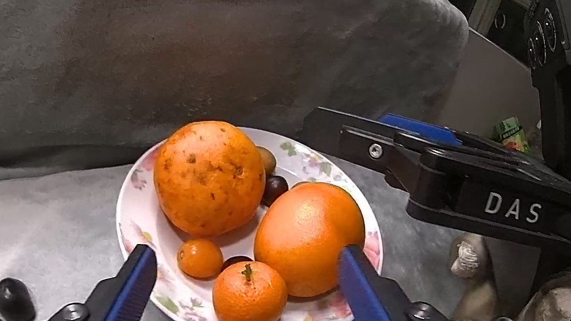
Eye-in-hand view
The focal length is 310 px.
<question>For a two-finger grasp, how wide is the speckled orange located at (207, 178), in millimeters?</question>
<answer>Just about 69 mm.</answer>
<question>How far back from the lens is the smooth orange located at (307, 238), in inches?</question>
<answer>Depth: 6.1 in.</answer>
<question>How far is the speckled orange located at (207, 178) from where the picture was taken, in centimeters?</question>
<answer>Depth: 17.1 cm.</answer>
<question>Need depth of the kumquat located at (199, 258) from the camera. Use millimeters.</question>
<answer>Roughly 172 mm.</answer>
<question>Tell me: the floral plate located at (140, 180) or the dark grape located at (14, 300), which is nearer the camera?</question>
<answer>The dark grape is the nearer one.</answer>
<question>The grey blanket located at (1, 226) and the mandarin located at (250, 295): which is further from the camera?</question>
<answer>The more distant is the grey blanket.</answer>
